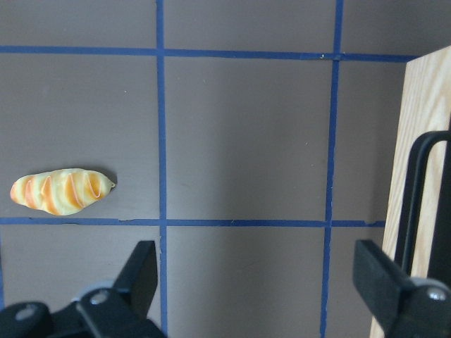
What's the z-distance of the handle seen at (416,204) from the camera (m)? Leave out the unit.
0.236
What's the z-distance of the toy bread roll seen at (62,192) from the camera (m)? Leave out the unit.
0.422
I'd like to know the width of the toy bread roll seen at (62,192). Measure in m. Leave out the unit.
0.060
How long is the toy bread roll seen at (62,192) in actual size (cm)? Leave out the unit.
13.4
